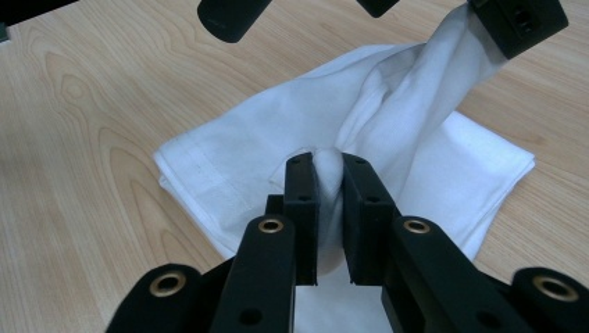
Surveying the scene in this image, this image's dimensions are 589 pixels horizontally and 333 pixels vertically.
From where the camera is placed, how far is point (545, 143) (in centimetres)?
19.8

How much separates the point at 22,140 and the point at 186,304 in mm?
274

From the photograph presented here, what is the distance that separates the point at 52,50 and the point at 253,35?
0.215 metres

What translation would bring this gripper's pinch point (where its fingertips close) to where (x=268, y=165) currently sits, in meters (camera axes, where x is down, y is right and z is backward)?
(-0.007, -0.025, -0.087)

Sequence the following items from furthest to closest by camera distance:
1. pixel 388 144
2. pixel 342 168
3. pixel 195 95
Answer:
pixel 195 95 > pixel 388 144 > pixel 342 168

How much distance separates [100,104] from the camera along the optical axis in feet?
0.842

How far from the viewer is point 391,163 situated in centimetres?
13.5

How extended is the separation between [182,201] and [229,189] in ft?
0.097

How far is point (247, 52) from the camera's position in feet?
0.936

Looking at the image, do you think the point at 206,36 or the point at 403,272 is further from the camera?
the point at 206,36

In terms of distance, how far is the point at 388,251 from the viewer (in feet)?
0.248

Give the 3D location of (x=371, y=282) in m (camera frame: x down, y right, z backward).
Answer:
(0.031, 0.021, -0.081)

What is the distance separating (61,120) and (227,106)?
0.140 m

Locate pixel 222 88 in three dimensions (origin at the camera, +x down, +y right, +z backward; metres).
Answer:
(-0.067, -0.061, -0.257)

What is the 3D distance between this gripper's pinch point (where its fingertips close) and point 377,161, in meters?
0.036

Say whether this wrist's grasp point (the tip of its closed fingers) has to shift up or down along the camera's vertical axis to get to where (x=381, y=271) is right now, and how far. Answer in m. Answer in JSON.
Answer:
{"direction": "down", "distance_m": 0.021}

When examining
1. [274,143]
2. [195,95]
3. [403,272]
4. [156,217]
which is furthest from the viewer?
[195,95]

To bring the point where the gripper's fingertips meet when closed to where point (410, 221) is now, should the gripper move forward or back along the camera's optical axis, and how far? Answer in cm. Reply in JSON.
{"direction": "back", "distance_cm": 3.9}

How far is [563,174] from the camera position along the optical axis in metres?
0.184

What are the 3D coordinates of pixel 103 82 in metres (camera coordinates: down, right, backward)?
(-0.077, -0.175, -0.275)

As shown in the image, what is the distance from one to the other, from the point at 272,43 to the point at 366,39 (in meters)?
0.088

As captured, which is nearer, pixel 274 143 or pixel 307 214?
pixel 307 214

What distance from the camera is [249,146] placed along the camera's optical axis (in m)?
0.209

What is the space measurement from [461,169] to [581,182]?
6.8 centimetres

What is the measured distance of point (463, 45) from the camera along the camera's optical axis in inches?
5.15

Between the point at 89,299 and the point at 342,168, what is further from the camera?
the point at 89,299

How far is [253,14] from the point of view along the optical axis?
135 mm
